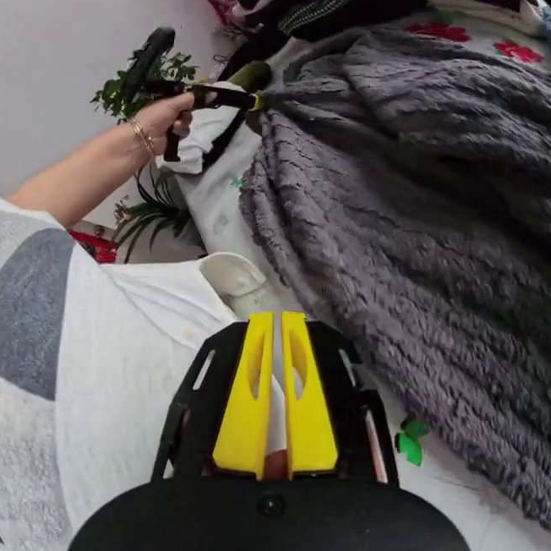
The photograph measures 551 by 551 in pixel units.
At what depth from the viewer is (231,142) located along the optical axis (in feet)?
1.83

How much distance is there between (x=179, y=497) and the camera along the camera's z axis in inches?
1.39

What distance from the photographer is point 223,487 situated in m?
0.04

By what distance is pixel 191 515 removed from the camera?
0.103ft

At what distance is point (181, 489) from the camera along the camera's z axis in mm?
37

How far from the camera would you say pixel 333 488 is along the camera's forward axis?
0.04 meters

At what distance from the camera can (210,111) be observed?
20.33 inches
